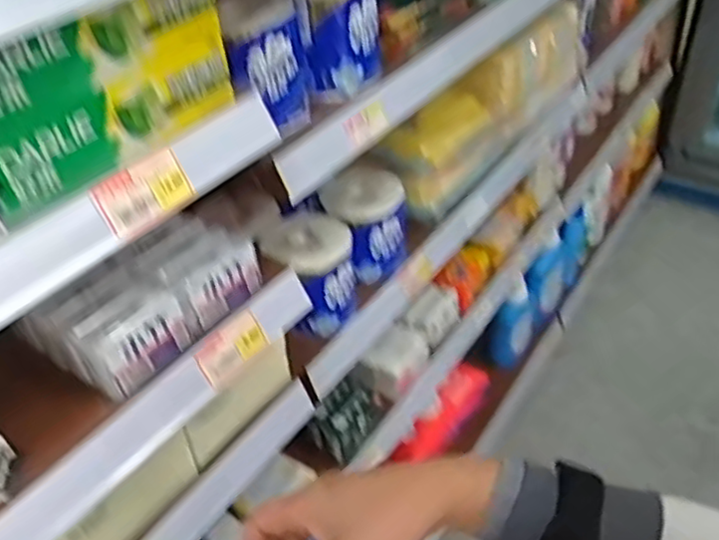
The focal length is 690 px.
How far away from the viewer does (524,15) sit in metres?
1.098

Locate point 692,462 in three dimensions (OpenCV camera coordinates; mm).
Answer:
(719, 416, 1492)

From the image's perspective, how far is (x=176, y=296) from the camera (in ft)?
1.851

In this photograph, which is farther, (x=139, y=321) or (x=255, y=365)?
(x=255, y=365)

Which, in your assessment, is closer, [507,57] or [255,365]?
[255,365]

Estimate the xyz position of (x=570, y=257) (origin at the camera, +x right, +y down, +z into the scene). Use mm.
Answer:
(497, -29, 1634)

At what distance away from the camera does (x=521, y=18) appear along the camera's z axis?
1.098 m

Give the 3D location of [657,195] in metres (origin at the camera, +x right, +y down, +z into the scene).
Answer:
(0.870, -0.216, 2.017)

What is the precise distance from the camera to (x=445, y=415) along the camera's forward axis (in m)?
1.373

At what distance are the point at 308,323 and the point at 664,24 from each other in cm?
148.4

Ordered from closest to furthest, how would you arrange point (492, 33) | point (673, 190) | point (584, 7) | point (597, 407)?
point (492, 33) → point (584, 7) → point (597, 407) → point (673, 190)

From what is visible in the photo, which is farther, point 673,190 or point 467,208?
point 673,190

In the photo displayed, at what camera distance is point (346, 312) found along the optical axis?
848 millimetres

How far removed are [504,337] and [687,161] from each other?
945 millimetres

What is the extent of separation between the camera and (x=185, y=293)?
0.570 m

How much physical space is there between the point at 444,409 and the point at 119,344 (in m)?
0.944

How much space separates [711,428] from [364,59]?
4.175 feet

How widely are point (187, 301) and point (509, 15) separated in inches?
30.47

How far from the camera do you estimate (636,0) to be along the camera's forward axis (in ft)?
5.331

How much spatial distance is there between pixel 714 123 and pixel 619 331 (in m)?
0.655

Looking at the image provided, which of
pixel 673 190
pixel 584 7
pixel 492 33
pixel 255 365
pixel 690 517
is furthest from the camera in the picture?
pixel 673 190

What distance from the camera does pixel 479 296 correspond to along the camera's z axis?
49.21 inches

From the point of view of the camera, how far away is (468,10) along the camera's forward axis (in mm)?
894
